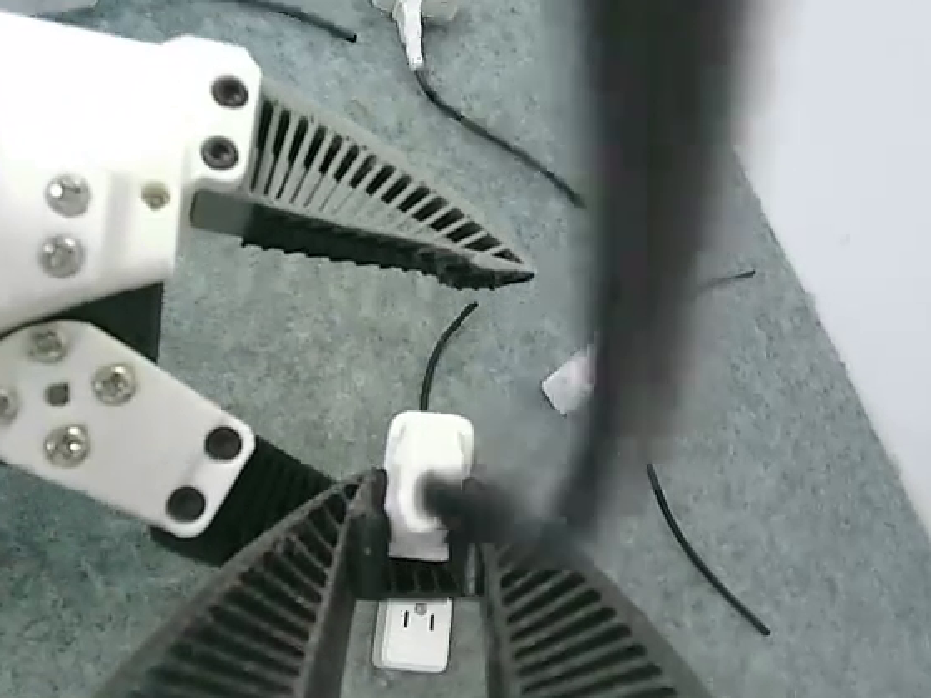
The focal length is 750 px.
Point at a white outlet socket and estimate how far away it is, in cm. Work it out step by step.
Position in the image: (411, 640)
Endpoints: (374, 635), (449, 635)
Apparent size = 449 − 374 = 75 px
Real size ≈ 3.2 cm
Depth = focal length × real size / apparent size = 750 × 3.2 / 75 = 32.0 cm
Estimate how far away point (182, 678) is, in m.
0.08
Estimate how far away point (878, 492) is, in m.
0.47
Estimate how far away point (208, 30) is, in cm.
38.4
